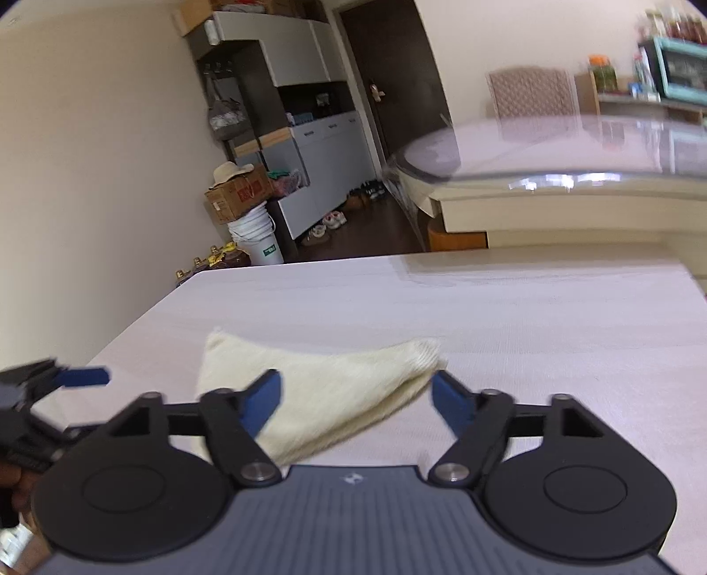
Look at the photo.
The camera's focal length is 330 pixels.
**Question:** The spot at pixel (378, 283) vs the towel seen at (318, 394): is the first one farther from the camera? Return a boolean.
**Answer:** True

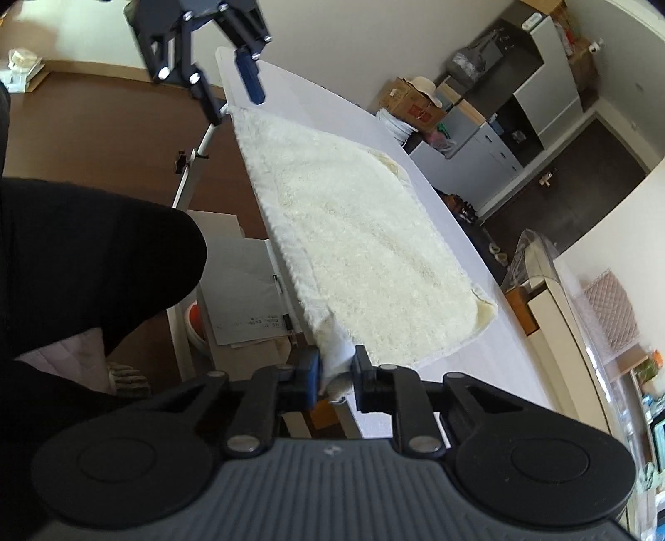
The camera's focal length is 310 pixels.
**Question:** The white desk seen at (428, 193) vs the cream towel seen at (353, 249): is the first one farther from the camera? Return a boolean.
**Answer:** True

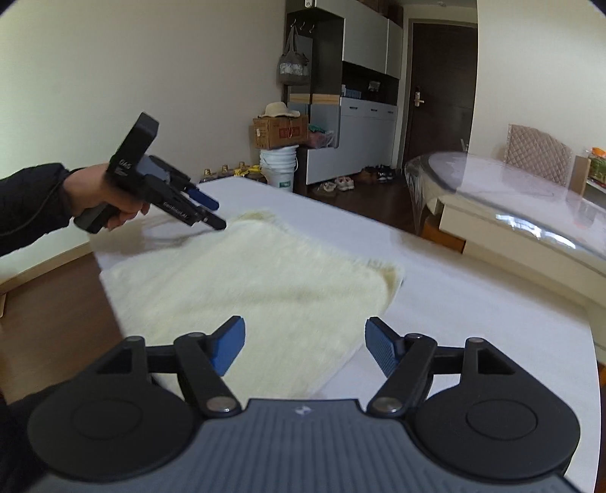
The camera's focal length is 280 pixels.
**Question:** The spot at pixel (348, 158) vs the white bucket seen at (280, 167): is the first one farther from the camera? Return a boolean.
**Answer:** True

